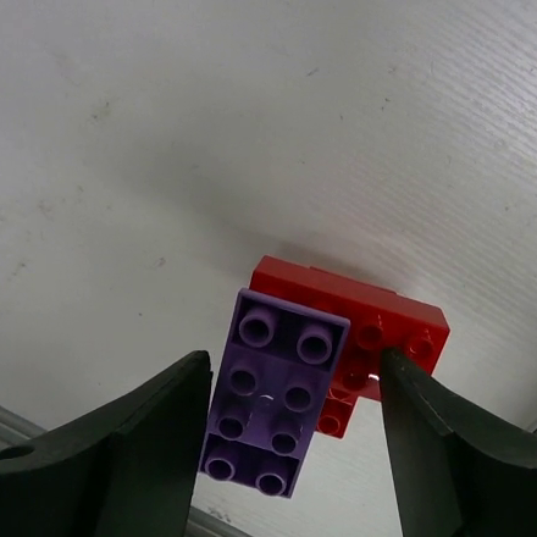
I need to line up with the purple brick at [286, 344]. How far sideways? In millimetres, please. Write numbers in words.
Two millimetres left.

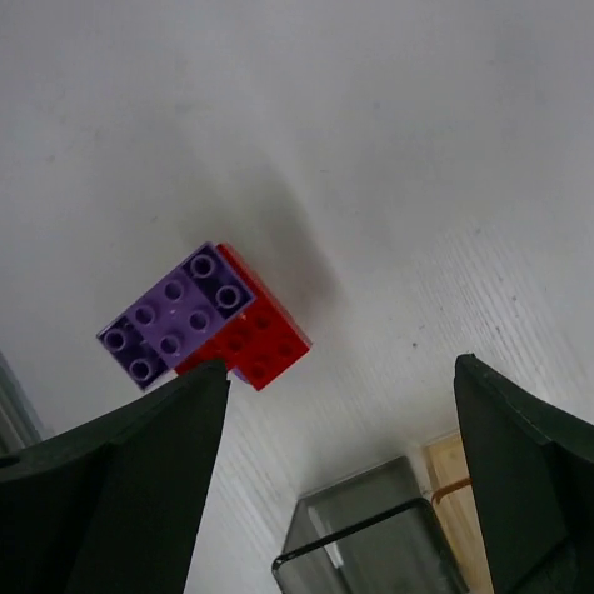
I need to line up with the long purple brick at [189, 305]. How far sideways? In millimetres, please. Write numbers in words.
Sixty-three millimetres left.

